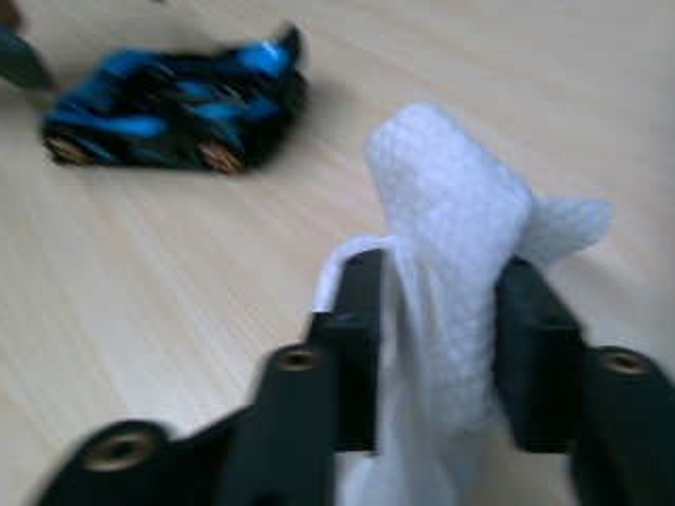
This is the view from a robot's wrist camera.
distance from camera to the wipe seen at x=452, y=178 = 0.10 m.
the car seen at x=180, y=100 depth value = 0.20 m.
